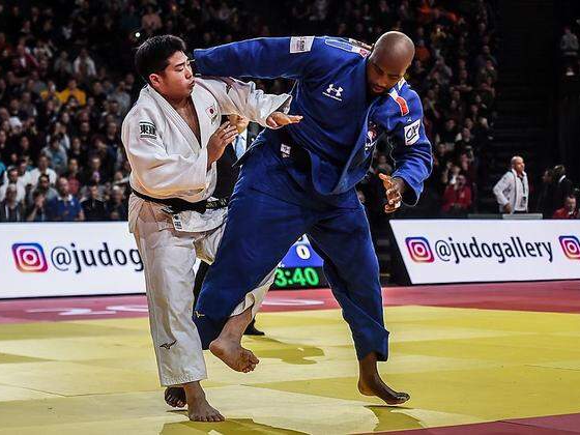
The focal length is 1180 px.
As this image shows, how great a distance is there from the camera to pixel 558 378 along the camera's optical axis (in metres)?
7.17

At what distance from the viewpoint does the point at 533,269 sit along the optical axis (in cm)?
1757

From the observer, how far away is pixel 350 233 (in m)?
6.07

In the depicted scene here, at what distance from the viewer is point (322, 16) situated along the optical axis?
26.8 metres

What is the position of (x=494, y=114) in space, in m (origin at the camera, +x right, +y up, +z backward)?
(4.37, 2.20, -25.24)

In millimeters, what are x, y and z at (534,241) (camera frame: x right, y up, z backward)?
(3677, -365, -17712)

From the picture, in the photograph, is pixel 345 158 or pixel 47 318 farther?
pixel 47 318

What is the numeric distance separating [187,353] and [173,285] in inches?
13.1

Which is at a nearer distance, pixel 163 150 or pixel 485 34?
pixel 163 150

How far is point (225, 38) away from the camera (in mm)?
24234

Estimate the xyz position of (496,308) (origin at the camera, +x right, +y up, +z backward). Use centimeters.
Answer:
(231, -101, -1320)

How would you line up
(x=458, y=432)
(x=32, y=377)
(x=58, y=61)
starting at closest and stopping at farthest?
(x=458, y=432) → (x=32, y=377) → (x=58, y=61)

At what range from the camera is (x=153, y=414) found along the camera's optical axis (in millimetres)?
5918

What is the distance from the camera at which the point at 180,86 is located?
5686 mm

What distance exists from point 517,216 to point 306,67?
1245 centimetres

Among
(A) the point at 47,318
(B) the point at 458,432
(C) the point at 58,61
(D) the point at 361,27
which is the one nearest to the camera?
(B) the point at 458,432

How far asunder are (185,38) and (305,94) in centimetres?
1798

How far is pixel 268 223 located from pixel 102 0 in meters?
18.8

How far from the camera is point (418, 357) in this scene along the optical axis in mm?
8499

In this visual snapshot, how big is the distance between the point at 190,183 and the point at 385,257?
1250 centimetres

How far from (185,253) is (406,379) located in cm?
214

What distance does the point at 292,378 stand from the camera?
740 cm
